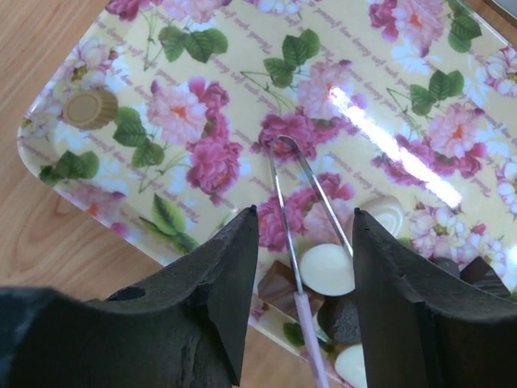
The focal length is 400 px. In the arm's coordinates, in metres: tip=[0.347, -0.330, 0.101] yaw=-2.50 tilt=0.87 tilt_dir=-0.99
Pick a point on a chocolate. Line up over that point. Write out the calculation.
Chocolate: pixel (338, 314)
Spot straight below the gripper: (294, 196)
Gap right in the image: about 0.025 m
Gap up in the image: about -0.066 m
Image right, in the arm's axes = (cos(yaw), sin(yaw)) = (cos(-2.50), sin(-2.50)) = (-0.801, -0.598)
Image up, in the arm's axes = (-sin(yaw), cos(yaw)) = (0.598, -0.801)
Move = gap right * image right + gap up * image up = 0.025 * (-0.801, -0.598) + (-0.066) * (0.598, -0.801) = (-0.059, 0.038) m
Target = tip + move = (0.347, -0.330) + (-0.059, 0.038) = (0.288, -0.292) m
Distance to move = sqrt((-0.059)^2 + 0.038^2) = 0.070 m
Lined up before the move (within 0.02 m)? 0.070 >= 0.02, so no
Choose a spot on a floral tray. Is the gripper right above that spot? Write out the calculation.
Floral tray: pixel (308, 41)
Spot straight below the gripper: (294, 196)
Gap right in the image: about 0.007 m
Gap up in the image: about 0.087 m
Image right, in the arm's axes = (cos(yaw), sin(yaw)) = (cos(-2.50), sin(-2.50)) = (-0.801, -0.598)
Image up, in the arm's axes = (-sin(yaw), cos(yaw)) = (0.598, -0.801)
Move = gap right * image right + gap up * image up = 0.007 * (-0.801, -0.598) + 0.087 * (0.598, -0.801) = (0.046, -0.074) m
Target = tip + move = (0.347, -0.330) + (0.046, -0.074) = (0.393, -0.404) m
Distance to move = sqrt(0.046^2 + (-0.074)^2) = 0.087 m
Lined up (within 0.02 m)? 0.087 >= 0.02, so no
